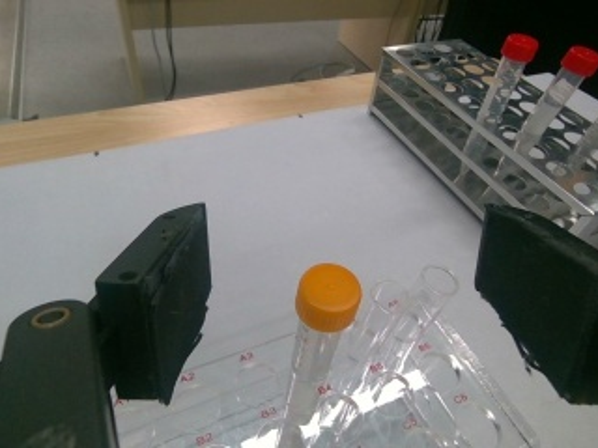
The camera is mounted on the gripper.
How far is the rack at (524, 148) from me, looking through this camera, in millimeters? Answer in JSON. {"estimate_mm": 290}
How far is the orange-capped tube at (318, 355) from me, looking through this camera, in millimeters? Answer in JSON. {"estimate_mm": 142}
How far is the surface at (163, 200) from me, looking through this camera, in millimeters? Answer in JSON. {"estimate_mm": 317}
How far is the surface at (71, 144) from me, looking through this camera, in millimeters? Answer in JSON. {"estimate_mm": 384}
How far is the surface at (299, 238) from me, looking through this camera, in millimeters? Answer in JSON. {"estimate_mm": 305}
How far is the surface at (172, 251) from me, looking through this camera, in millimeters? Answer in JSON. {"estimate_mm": 77}
